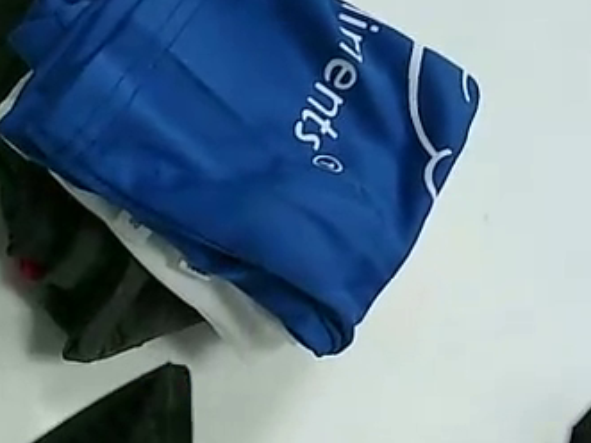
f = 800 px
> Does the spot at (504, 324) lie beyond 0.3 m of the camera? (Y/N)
Y
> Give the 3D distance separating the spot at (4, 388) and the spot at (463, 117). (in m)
0.217
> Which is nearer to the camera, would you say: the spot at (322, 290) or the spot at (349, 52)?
spot at (322, 290)
